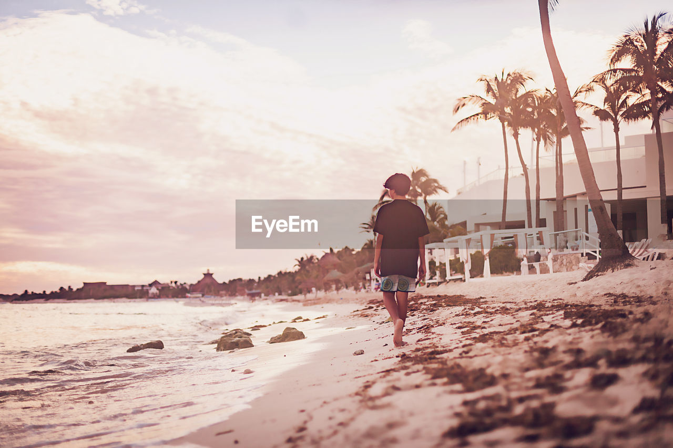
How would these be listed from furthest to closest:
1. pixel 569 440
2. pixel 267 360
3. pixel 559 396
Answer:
pixel 267 360
pixel 559 396
pixel 569 440

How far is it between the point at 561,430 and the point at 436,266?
726 inches

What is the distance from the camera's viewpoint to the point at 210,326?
2306 centimetres

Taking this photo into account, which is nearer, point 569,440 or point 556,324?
point 569,440

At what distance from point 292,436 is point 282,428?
251 millimetres

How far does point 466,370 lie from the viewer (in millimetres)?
3570

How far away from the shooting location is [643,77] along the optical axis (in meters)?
24.1

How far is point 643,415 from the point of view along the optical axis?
246 centimetres

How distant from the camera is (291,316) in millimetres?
29391

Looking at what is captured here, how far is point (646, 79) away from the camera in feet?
78.6

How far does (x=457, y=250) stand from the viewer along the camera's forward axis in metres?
30.6

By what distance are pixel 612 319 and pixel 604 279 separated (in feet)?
20.6

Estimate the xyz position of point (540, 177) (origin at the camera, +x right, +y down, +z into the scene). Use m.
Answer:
(15.42, -3.49, 35.06)

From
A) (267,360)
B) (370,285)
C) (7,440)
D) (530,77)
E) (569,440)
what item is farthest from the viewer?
(370,285)

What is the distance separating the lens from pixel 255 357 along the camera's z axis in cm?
862

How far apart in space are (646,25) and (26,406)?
3099 centimetres

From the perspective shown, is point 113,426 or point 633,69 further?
point 633,69

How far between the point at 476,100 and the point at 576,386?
2944 cm

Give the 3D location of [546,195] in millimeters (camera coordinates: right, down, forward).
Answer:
(15644, -2159, 34688)

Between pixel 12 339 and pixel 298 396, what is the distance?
18489mm

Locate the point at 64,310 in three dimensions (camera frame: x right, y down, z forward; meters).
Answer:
(-37.32, 11.83, 63.72)

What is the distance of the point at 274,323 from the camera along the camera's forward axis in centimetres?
2147

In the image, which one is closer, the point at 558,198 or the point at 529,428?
the point at 529,428
